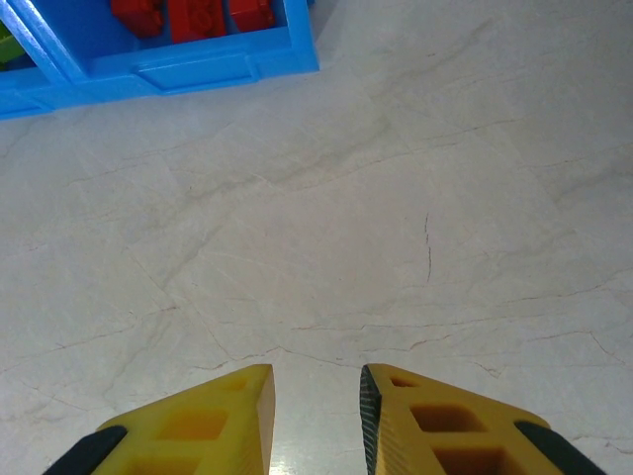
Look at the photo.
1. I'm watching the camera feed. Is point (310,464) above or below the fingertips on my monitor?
Below.
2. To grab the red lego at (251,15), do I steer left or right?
Left.
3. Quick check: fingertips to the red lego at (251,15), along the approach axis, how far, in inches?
About 8.8 in.
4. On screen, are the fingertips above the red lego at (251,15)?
No.
